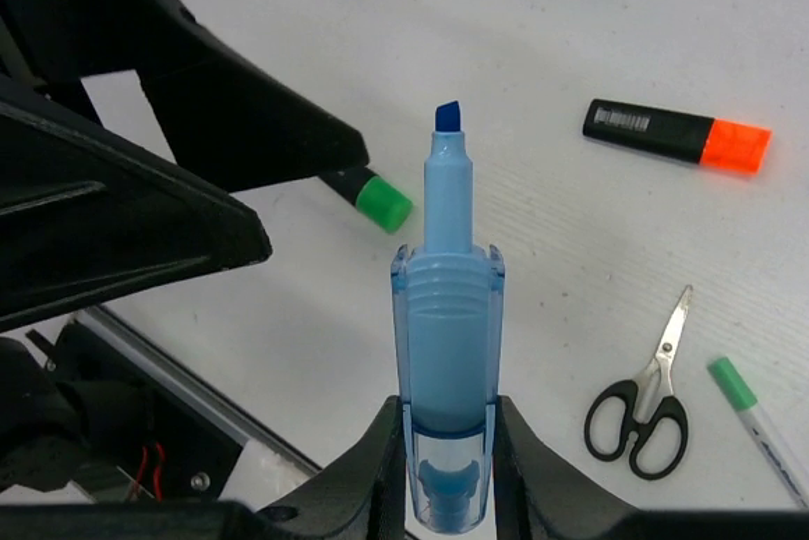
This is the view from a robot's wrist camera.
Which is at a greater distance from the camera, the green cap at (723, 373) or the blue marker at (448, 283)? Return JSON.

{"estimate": "green cap"}

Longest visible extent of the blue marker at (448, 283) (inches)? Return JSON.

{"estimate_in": 4.2}

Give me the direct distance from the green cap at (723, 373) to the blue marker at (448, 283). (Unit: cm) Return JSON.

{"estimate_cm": 24.9}

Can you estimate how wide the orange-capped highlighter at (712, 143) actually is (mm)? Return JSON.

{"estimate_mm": 25}

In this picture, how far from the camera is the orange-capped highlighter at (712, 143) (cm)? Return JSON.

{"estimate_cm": 31.3}

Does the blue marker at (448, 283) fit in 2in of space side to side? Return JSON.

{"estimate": true}

